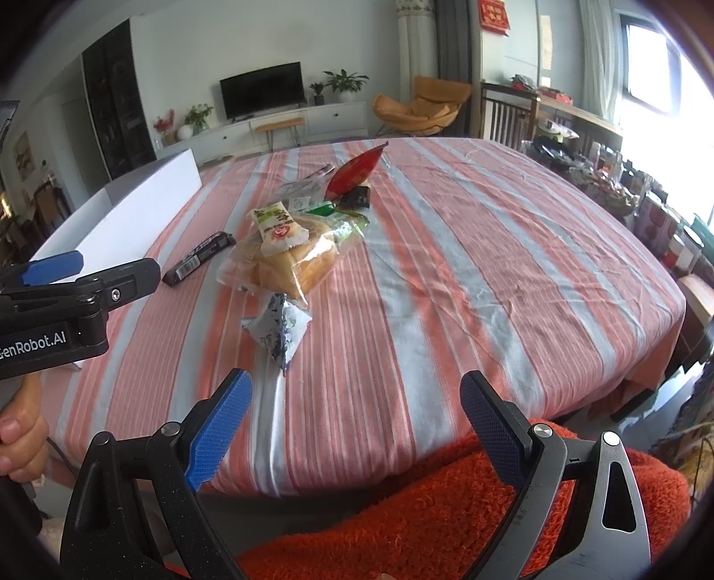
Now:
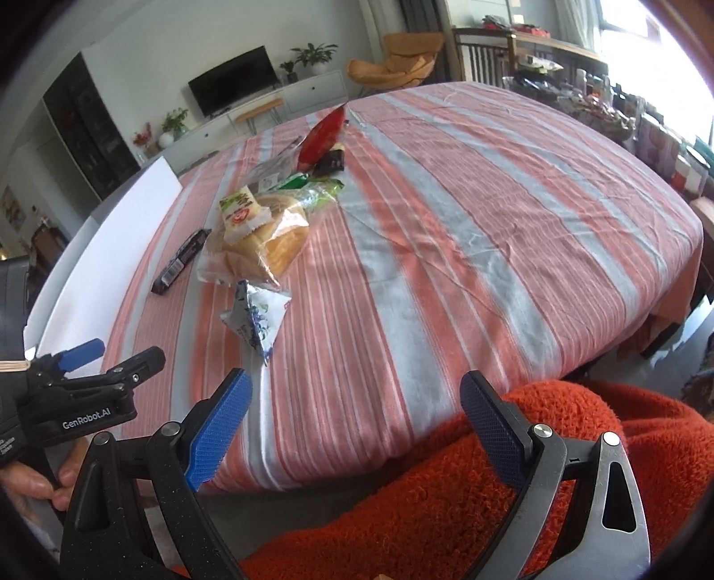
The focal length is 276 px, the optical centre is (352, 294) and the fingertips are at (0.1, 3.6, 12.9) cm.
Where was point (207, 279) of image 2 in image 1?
[225, 283]
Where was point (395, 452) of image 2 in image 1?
[396, 470]
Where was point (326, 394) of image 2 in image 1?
[340, 410]
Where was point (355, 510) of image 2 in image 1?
[359, 517]
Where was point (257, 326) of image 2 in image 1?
[283, 338]
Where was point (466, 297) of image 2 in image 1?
[471, 343]
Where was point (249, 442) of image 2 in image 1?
[256, 447]
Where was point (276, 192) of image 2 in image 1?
[307, 215]
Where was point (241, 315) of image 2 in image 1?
[269, 325]
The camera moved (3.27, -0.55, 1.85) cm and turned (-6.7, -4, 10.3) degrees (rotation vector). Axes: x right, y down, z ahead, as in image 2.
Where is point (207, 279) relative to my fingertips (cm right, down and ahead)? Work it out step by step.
Match in image 1: (225, 283)
Lens distortion: too large to triangulate
Estimated depth ≈ 23.9 cm
Right of the camera ≈ -14.0 cm
Down from the camera ≈ -1.4 cm
Offset = (right, down, depth) − fingertips = (-14.0, -1.4, 23.9) − (0.1, 3.6, 12.9) = (-14.1, -5.0, 11.0) cm
Is that point where the fingertips would close? no
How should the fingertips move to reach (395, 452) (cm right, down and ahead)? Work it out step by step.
Match in image 1: (396, 470)
Lens distortion: too large to triangulate
Estimated depth ≈ 14.2 cm
Right of the camera ≈ 2.5 cm
Down from the camera ≈ 9.3 cm
Offset = (right, down, depth) − fingertips = (2.5, 9.3, 14.2) − (0.1, 3.6, 12.9) = (2.4, 5.7, 1.3) cm
Is that point where the fingertips would close? no
